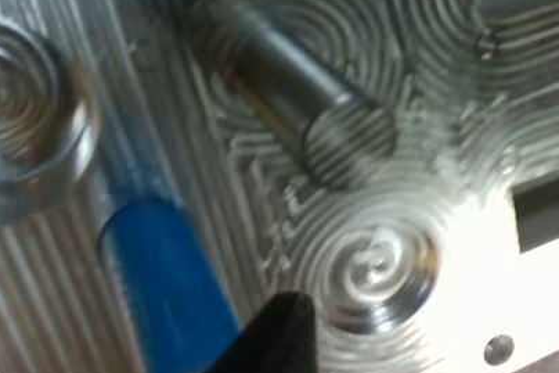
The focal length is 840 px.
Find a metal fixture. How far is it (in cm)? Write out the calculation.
Location: (22, 107)
Endpoints: (24, 29), (24, 215)
Span in pixels = 215 - 29 = 186 px
Real span ≈ 3.6 cm
Depth = focal length · real span / span in pixels = 840 · 3.6 / 186 = 16.3 cm
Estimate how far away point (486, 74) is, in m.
0.193
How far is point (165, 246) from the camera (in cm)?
16.2
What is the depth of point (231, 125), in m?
0.171
